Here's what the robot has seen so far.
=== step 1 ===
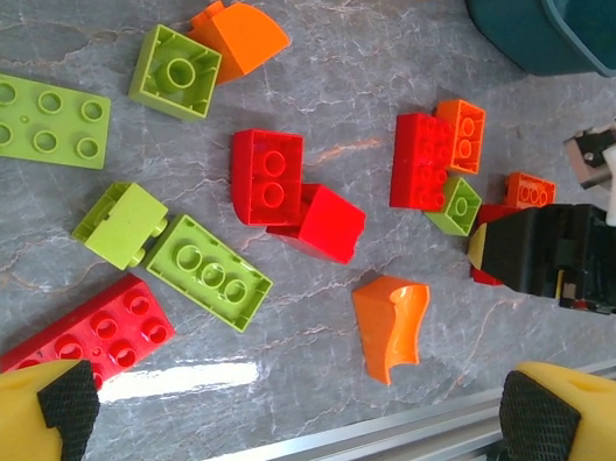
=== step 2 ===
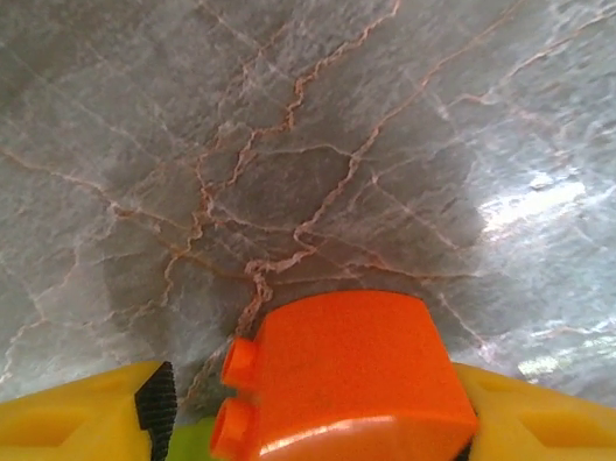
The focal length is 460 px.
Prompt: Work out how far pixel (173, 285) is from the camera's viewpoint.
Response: Roughly 0.092 meters

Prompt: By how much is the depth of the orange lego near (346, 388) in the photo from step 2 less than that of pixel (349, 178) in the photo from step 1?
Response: 0.223 meters

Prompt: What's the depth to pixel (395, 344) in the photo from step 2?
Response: Roughly 0.080 meters

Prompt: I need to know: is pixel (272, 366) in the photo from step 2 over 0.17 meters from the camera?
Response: No

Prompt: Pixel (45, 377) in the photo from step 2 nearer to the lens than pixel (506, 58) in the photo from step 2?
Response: No

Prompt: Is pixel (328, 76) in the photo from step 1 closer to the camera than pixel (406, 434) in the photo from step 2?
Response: No

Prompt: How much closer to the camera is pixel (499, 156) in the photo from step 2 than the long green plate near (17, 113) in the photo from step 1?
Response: 0.091 meters

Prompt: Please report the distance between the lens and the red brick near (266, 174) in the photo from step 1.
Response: Roughly 0.232 meters

